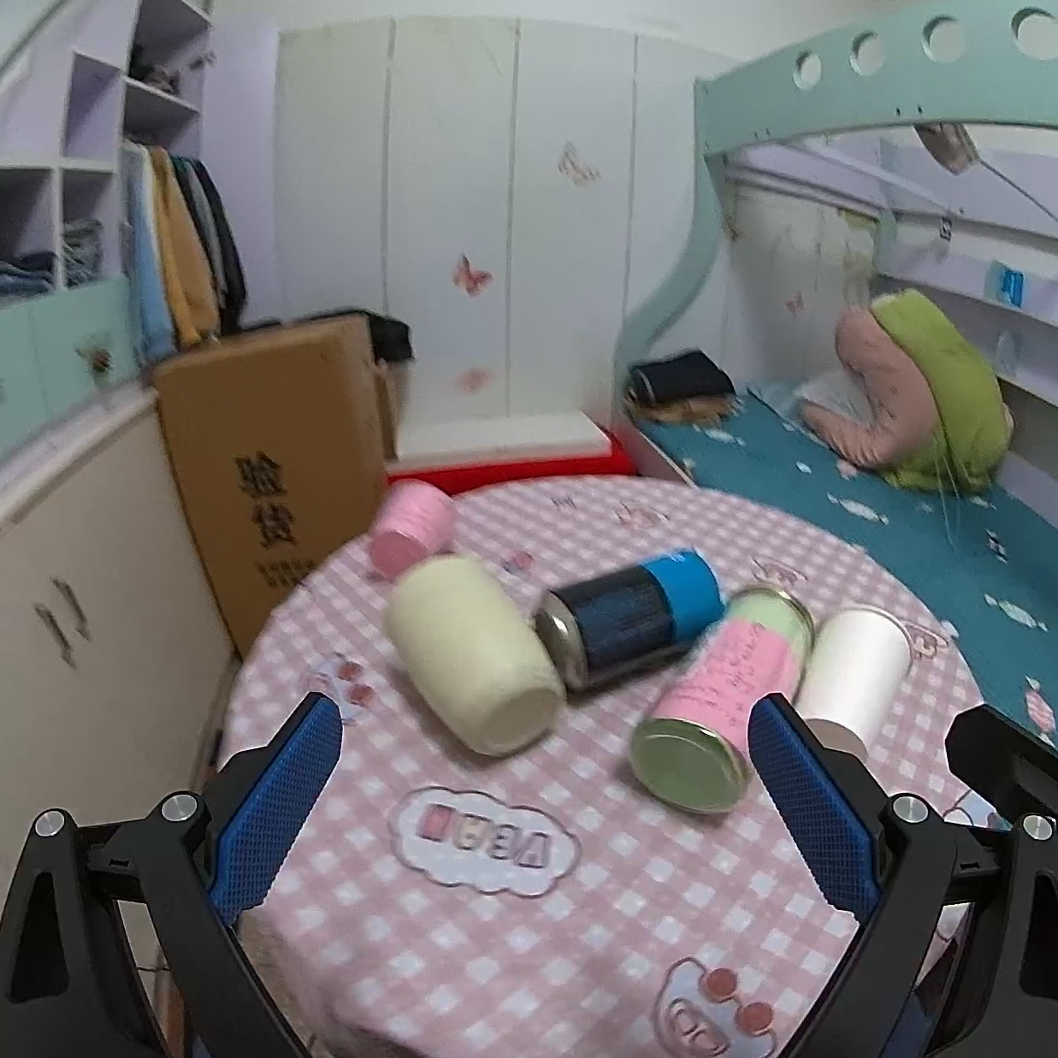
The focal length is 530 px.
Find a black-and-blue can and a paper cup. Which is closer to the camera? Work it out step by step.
Black-and-blue can: at (622, 623), depth ≈ 30.4 cm
Paper cup: at (413, 527), depth ≈ 41.1 cm
Comparison: 30.4 < 41.1
Closer: black-and-blue can
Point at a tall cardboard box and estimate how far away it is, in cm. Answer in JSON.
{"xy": [270, 422], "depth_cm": 93.4}
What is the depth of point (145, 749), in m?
0.723
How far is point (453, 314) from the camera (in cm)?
156.3
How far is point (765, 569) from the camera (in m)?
0.445
